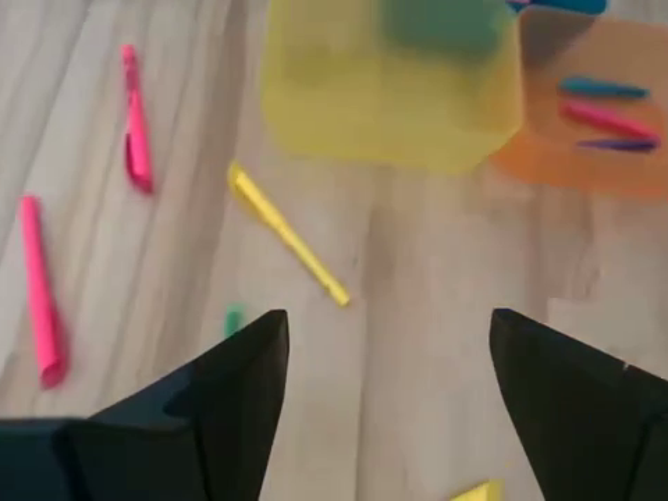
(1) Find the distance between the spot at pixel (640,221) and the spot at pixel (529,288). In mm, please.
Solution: about 124 mm
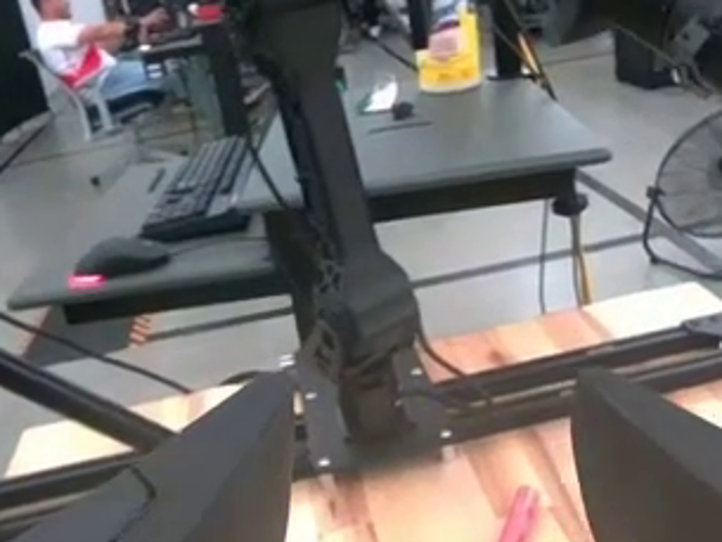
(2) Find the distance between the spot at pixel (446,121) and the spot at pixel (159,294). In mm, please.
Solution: about 485 mm
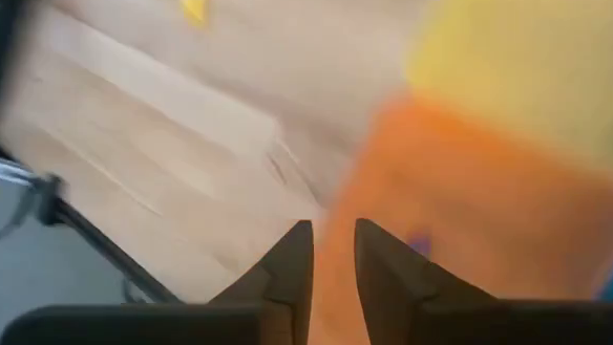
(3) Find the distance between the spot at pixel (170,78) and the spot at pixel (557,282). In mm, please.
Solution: about 359 mm
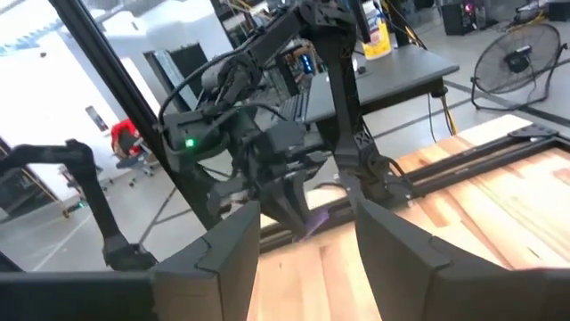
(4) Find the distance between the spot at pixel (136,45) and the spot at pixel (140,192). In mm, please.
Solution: about 2747 mm
